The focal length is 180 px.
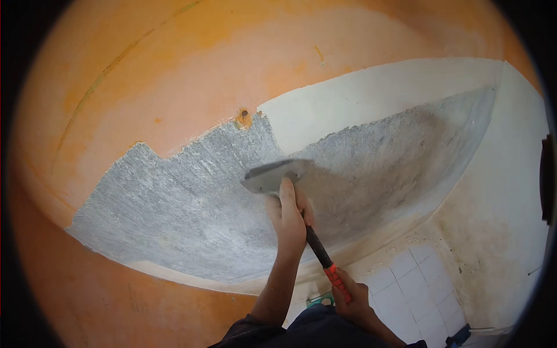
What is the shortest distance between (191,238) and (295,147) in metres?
0.35

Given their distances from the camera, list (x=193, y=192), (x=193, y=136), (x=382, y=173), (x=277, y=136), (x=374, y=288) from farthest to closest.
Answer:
(x=374, y=288) > (x=382, y=173) > (x=193, y=192) > (x=277, y=136) > (x=193, y=136)

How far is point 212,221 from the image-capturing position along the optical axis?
37.0 centimetres

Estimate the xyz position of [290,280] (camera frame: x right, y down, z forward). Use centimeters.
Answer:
(1.8, 19.7, 30.8)

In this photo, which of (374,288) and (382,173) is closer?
(382,173)

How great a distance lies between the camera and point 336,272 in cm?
27.9

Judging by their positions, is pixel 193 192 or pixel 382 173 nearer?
pixel 193 192

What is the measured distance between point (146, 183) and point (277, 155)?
0.23 meters

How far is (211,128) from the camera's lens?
0.22m

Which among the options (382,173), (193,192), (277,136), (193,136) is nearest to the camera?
(193,136)

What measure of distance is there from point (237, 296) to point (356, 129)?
1359 mm

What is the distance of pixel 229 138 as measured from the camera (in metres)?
0.23

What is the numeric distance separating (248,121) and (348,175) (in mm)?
255

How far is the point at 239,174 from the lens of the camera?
289 millimetres

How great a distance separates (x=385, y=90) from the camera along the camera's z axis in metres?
0.23

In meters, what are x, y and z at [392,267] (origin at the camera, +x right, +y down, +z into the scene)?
(1.252, 0.993, 1.563)

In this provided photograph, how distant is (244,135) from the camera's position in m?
0.24

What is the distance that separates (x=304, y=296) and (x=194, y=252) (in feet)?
5.17

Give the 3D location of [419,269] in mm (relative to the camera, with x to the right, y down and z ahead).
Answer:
(1616, 1052, 1429)

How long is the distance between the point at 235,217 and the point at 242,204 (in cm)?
4.5

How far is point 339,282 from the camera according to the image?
0.927ft

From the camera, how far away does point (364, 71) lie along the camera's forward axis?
200 millimetres
